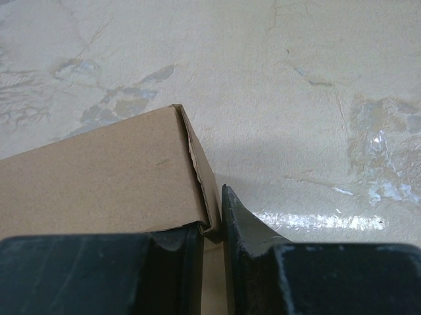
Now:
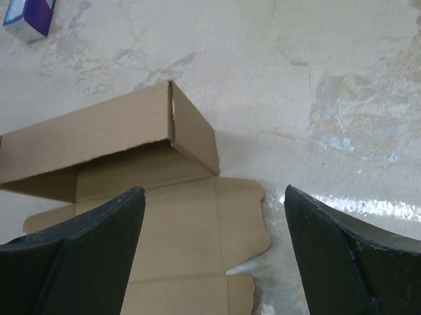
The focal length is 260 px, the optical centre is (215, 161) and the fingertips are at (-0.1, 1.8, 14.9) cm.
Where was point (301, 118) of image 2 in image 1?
[337, 157]
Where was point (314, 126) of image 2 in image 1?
[357, 169]
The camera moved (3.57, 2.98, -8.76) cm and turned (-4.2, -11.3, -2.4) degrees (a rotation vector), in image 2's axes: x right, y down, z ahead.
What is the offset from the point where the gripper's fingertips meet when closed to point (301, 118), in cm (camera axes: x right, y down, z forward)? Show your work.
Match in image 1: (337, 157)
Lens distortion: small
Corrected for the turn = (337, 157) rotated by (4.2, 11.3, 2.4) degrees = (408, 143)
Disparity in x = 408 - 301 = 107 px
Pixels from centre = 408 - 215 = 193 px
Depth = (focal length * move right - pixels from centre * move ahead) / disparity = (260 * 3.57 - 193 * (-8.76)) / 107 = (928.2 - (-1690.68)) / 107 = 2618.88 / 107 = 24.5 cm
Right of the camera = (x - centre x) * depth / focal length = (301 - 215) * 24.5 / 260 = 8.1 cm
Down from the camera = (y - centre y) * depth / focal length = (118 - 161) * 24.5 / 260 = -4.1 cm
Offset = (right, down, depth) - fingertips = (8.1, -4.1, 24.5) - (-0.1, 1.8, 14.9) = (8.2, -5.9, 9.6) cm
Between the fingers? no
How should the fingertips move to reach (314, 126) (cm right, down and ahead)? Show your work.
Match in image 1: (357, 169)
Lens distortion: small
Corrected for the turn = (357, 169) rotated by (4.2, 11.3, 2.4) degrees = (432, 158)
Disparity in x = 432 - 314 = 118 px
Pixels from centre = 432 - 215 = 217 px
Depth = (focal length * move right - pixels from centre * move ahead) / disparity = (260 * 3.57 - 217 * (-8.76)) / 118 = (928.2 - (-1900.92)) / 118 = 2829.12 / 118 = 24.0 cm
Right of the camera = (x - centre x) * depth / focal length = (314 - 215) * 24.0 / 260 = 9.1 cm
Down from the camera = (y - centre y) * depth / focal length = (126 - 161) * 24.0 / 260 = -3.2 cm
Offset = (right, down, depth) - fingertips = (9.1, -3.2, 24.0) - (-0.1, 1.8, 14.9) = (9.2, -5.0, 9.1) cm
Between the fingers? no
